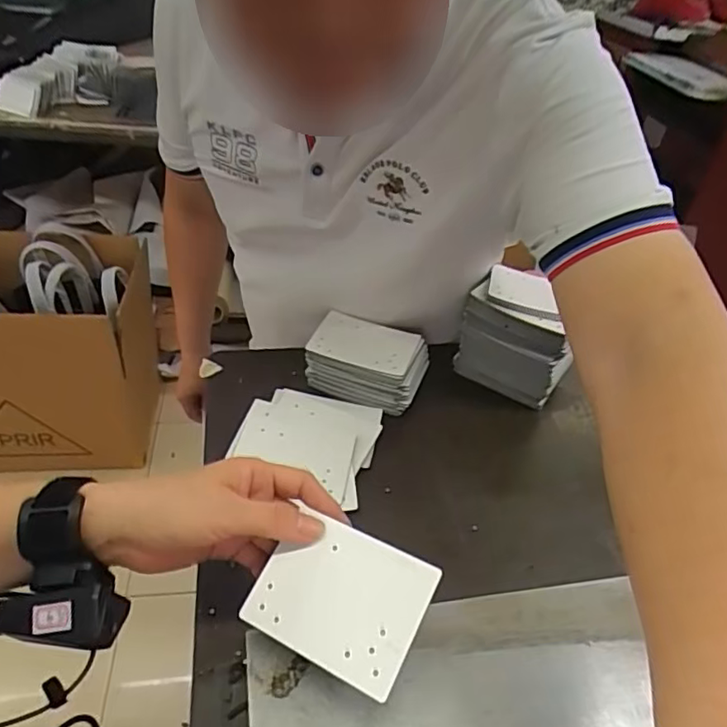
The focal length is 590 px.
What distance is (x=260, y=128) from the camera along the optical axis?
0.550 m

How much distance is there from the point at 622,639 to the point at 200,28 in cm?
53.5

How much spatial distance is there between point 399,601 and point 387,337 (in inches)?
12.59

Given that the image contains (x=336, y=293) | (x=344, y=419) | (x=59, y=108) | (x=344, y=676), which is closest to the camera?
(x=344, y=676)

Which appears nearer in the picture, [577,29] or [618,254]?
[618,254]

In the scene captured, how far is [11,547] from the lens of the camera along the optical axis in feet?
1.123

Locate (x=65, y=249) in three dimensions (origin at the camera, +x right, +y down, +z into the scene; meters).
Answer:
(-0.737, -0.281, 1.454)

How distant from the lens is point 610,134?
407 mm

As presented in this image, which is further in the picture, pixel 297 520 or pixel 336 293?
pixel 336 293

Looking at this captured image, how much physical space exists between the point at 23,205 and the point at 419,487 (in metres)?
1.909

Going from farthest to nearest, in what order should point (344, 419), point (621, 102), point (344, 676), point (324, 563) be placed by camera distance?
1. point (344, 419)
2. point (621, 102)
3. point (324, 563)
4. point (344, 676)

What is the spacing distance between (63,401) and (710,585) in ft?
4.936

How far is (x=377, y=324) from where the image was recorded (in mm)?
630

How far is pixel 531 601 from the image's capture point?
16.26 inches

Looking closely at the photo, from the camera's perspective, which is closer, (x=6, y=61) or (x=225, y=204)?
(x=225, y=204)

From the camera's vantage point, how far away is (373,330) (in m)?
0.623

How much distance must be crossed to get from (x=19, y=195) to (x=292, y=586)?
2035mm

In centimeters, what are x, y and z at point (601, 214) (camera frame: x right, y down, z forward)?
(15.7, -9.8, 38.8)

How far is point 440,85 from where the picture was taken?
46.3 centimetres

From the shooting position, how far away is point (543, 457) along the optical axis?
1.865 feet

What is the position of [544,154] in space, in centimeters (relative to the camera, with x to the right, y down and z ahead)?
(13.2, -15.2, 42.8)

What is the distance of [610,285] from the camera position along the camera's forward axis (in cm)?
37.6

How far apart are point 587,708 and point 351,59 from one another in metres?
0.425
